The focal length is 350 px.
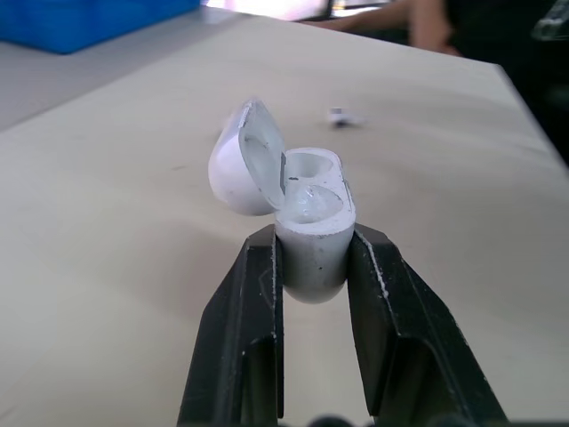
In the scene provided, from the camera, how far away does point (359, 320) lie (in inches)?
3.04

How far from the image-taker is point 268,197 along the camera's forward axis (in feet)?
0.261

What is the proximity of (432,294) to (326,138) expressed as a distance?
8.42 inches

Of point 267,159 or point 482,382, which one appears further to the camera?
point 267,159

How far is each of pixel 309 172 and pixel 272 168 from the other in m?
0.023

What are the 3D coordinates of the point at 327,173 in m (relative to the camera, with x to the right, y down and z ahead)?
(0.012, -0.012, 0.101)

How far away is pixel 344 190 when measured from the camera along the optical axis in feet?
0.302

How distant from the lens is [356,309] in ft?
0.267

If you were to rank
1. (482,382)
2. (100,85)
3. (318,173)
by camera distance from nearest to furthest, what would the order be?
1. (482,382)
2. (318,173)
3. (100,85)

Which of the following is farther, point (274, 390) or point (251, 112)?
point (251, 112)

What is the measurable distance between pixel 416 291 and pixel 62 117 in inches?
10.59

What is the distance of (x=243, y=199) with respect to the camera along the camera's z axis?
0.078 metres

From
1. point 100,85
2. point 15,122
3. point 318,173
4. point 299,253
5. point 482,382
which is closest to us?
point 482,382

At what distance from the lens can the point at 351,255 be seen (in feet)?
0.286

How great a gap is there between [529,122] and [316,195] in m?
0.376

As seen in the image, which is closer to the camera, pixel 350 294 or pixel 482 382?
pixel 482 382

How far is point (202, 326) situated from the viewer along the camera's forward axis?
0.064 metres

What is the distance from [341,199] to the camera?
8.8cm

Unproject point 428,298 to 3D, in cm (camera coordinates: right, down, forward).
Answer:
(2.7, 1.6, 6.7)

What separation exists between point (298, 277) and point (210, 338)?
0.099 ft

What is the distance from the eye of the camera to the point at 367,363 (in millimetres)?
71

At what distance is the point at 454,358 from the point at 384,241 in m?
0.030

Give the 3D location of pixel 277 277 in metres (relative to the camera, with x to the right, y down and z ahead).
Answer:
(-0.002, 0.013, 0.070)
